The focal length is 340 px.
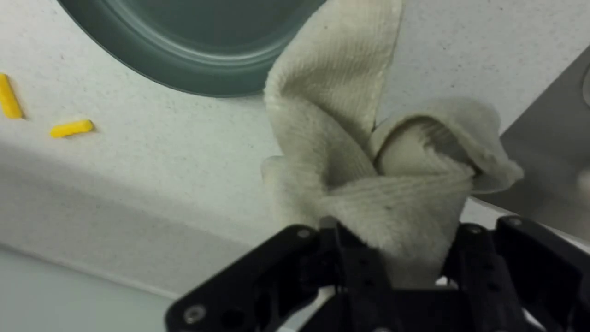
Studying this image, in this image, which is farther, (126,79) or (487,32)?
(126,79)

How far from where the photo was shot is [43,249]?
40.1cm

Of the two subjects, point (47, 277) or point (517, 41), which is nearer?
point (517, 41)

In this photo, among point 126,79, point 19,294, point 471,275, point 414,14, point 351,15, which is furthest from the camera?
point 19,294

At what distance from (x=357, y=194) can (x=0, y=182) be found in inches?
19.10

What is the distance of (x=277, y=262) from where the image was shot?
0.10 meters

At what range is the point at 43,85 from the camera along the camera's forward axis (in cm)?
35.5

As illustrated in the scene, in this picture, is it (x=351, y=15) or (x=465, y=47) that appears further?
(x=465, y=47)

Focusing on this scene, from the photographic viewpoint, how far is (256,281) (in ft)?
0.32

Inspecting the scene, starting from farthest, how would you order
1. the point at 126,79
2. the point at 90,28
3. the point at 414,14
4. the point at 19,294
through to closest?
the point at 19,294 > the point at 126,79 > the point at 90,28 > the point at 414,14

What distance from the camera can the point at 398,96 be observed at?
1.018 feet

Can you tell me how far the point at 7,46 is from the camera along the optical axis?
33.2 centimetres

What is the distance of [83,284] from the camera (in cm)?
40.1

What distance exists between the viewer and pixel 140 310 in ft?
1.31

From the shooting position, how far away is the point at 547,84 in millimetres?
286

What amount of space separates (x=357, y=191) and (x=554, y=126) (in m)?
0.42

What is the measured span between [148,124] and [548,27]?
37.6cm

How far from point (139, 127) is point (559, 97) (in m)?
0.49

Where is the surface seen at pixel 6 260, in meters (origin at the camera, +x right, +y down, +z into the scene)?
(-0.338, 0.109, 0.394)

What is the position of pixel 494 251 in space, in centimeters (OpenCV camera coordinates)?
(6.3, 2.7, 10.8)

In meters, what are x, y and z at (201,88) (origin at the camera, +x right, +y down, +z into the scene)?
(-0.085, -0.071, 0.303)

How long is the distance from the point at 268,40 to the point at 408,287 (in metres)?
0.24

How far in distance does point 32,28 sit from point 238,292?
14.20 inches
